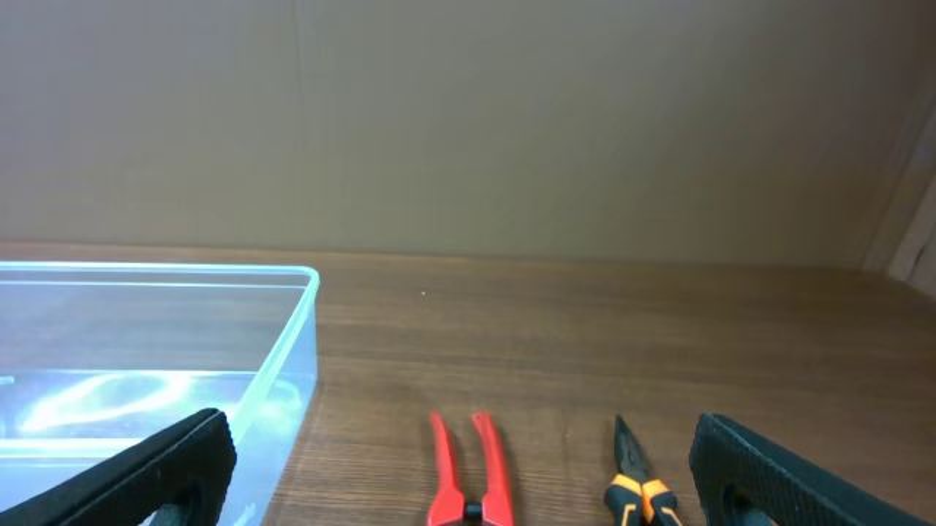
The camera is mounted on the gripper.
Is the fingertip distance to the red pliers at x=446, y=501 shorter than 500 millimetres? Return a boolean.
True
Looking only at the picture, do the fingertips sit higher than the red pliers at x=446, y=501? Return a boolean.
True
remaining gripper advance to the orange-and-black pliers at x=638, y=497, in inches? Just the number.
4.9
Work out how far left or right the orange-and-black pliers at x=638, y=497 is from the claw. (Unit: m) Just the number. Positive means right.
0.103
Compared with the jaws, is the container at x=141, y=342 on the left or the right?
left
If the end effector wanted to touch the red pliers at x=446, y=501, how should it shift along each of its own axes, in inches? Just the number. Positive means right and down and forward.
[-0.4, 6.8, 4.8]
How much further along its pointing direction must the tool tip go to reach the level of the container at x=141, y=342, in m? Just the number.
0.253
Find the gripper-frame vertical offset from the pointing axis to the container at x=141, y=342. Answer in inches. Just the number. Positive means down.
6.0
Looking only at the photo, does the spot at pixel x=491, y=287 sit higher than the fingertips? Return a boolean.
True
